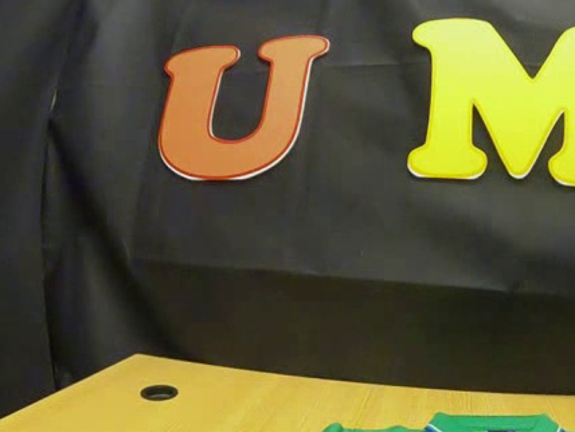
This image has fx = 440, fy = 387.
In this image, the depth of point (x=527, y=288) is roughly 51.1 centimeters.
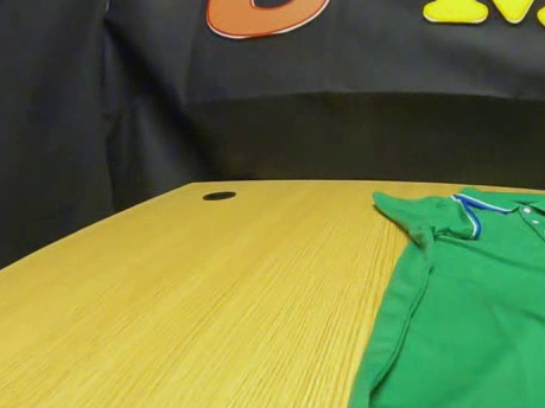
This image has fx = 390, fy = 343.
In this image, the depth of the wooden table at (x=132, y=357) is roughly 22.3 centimeters.
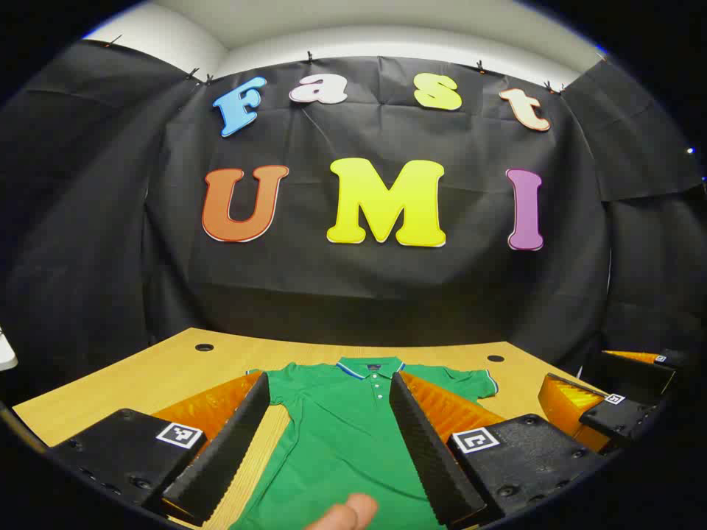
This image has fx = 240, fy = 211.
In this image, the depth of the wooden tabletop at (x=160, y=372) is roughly 34.4 centimeters.
